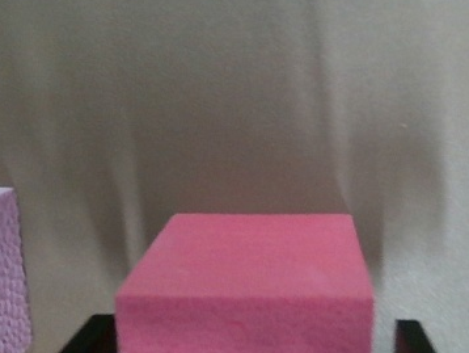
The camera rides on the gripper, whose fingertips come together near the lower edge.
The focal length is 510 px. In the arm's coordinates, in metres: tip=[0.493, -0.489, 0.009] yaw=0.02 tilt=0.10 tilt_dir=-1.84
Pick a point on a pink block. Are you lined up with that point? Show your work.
Pink block: pixel (246, 340)
Where the gripper would land: (256, 348)
Offset right in the picture ≈ 0.003 m
Offset up in the picture ≈ 0.028 m
Picture right, in the arm's axes = (cos(yaw), sin(yaw)) = (cos(0.02), sin(0.02)) = (1.000, 0.020)
Picture up, in the arm's axes = (-sin(yaw), cos(yaw)) = (-0.020, 1.000)
Move = offset right * picture right + offset up * picture up = 0.003 * (1.000, 0.020) + 0.028 * (-0.020, 1.000) = (0.002, 0.028) m
New position = tip + move = (0.493, -0.489) + (0.002, 0.028) = (0.495, -0.461) m
Distance to move = sqrt(0.002^2 + 0.028^2) = 0.028 m
Lined up (within 0.02 m)? 0.028 >= 0.02, so no
